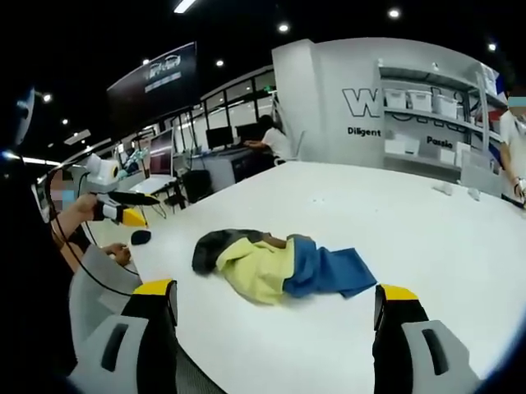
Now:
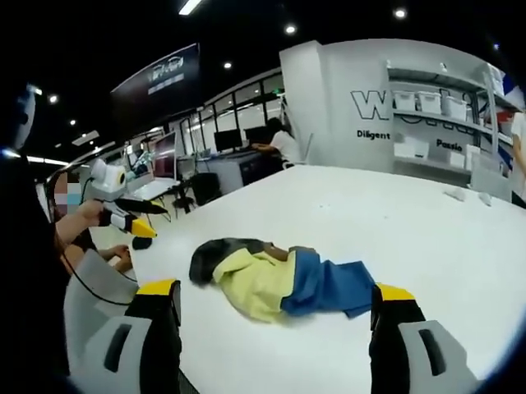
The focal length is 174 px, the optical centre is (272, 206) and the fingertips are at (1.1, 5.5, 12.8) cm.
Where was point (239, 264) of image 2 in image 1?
[241, 253]
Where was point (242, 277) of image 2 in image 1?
[244, 264]
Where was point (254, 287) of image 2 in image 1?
[259, 271]
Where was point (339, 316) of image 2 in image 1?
[336, 297]
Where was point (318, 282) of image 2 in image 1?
[315, 266]
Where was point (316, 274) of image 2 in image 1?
[313, 259]
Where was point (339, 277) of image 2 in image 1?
[334, 262]
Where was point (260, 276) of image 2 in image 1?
[261, 262]
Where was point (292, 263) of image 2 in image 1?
[291, 249]
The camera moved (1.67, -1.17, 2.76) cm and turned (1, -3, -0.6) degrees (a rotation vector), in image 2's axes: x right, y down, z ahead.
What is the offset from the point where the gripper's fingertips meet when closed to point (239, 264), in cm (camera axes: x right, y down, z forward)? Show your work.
In image 1: (241, 253)
Lens distortion: small
Corrected for the turn = (241, 253) rotated by (-1, 3, 0.6) degrees = (250, 256)
Parallax in x = 250 - 239 = 11 px
Pixels from centre = 250 - 272 = -22 px
Depth = (focal length * move right - pixels from centre * move ahead) / parallax = (174 * 1.67 - (-22) * 2.76) / 11 = (290.58 - (-60.72)) / 11 = 351.3 / 11 = 31.9 cm
Right of the camera ≈ -6.4 cm
Down from the camera ≈ 11.4 cm
From the fingertips = (right, down, depth) - fingertips = (-6.4, 11.4, 31.9) - (1.1, 5.5, 12.8) = (-7.5, 5.9, 19.1) cm
Between the fingers? no
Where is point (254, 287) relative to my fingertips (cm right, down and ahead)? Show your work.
In image 1: (259, 271)
Lens distortion: too large to triangulate
Estimated depth ≈ 25.8 cm
Right of the camera ≈ -3.0 cm
Down from the camera ≈ 13.2 cm
From the fingertips = (right, down, depth) - fingertips = (-3.0, 13.2, 25.8) - (1.1, 5.5, 12.8) = (-4.1, 7.7, 13.0) cm
Between the fingers? no
